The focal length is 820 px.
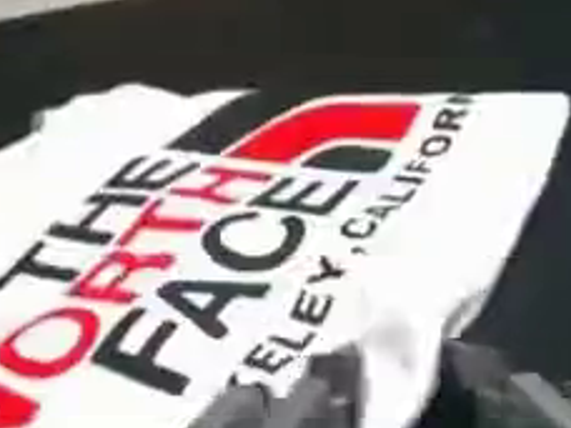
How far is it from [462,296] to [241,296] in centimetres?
7.2

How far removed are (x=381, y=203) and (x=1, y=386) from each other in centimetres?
13.7

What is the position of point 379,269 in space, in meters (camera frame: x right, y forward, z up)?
(0.030, 0.258, -0.017)

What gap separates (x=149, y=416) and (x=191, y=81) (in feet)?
1.032

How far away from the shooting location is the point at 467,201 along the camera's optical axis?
0.282m

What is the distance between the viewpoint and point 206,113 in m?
0.417

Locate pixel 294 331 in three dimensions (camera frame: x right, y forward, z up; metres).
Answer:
(0.003, 0.243, -0.034)

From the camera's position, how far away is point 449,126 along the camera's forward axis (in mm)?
332

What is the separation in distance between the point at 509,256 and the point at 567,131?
0.077 meters

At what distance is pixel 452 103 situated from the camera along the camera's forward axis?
0.350m

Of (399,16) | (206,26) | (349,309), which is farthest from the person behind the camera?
(206,26)

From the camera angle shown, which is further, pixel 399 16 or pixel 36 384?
pixel 399 16

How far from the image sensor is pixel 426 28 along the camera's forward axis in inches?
17.75

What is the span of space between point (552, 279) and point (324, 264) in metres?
0.073

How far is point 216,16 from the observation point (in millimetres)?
613

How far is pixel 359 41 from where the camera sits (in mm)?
471

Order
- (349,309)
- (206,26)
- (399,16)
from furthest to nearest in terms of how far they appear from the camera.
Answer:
(206,26)
(399,16)
(349,309)

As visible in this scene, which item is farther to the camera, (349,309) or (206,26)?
(206,26)

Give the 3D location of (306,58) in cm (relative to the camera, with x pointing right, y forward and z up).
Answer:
(1.4, 47.6, 9.1)

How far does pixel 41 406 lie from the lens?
248 mm

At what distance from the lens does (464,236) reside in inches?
10.40

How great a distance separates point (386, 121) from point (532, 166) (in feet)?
0.259
